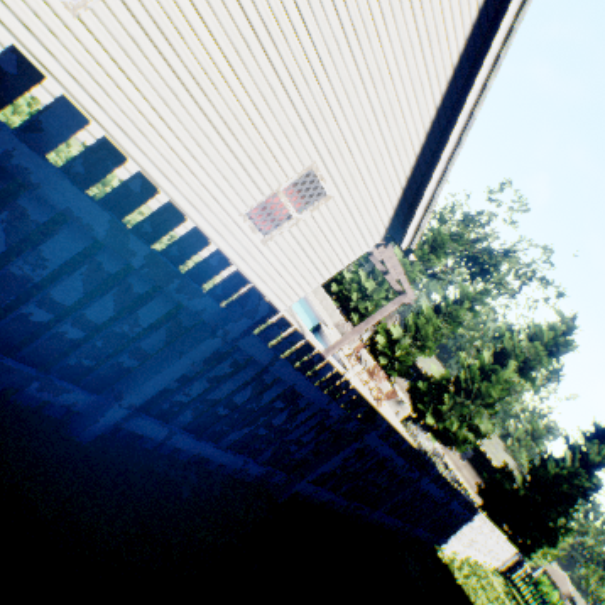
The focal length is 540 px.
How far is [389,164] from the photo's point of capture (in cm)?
993

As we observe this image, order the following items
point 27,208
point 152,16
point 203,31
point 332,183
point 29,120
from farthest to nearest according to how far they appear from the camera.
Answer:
1. point 332,183
2. point 203,31
3. point 152,16
4. point 27,208
5. point 29,120

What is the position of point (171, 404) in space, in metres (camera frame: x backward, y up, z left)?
(-3.35, -0.60, 0.78)

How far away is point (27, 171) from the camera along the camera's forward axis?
5.95 feet

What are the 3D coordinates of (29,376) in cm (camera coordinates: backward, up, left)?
(-254, -33, 124)

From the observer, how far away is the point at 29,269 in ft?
7.09

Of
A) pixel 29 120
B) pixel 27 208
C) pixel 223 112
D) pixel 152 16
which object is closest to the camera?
pixel 29 120

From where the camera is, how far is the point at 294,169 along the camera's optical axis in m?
8.93

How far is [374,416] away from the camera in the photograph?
5.13m

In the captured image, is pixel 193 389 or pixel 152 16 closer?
pixel 193 389

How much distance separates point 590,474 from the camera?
109ft

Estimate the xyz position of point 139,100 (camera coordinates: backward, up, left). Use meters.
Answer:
(-6.83, 2.62, 2.10)

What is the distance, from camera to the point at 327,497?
6.05 metres

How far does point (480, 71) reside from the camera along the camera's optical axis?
8687 mm

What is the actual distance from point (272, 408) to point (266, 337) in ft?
2.97

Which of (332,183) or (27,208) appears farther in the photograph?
(332,183)

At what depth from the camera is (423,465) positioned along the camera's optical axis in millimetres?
7235

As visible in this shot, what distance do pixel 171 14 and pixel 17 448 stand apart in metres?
5.54

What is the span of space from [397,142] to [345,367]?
49.5ft

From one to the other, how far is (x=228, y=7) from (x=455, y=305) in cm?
3474

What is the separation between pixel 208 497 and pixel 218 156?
5.40 meters

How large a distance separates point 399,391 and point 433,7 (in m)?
55.4

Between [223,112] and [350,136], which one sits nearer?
[223,112]
